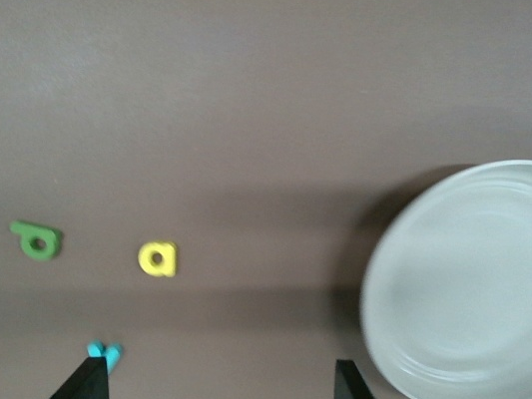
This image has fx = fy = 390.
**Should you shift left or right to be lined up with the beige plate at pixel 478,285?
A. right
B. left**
A

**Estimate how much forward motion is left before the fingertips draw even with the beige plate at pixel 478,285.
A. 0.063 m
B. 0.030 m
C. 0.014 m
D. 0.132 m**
D

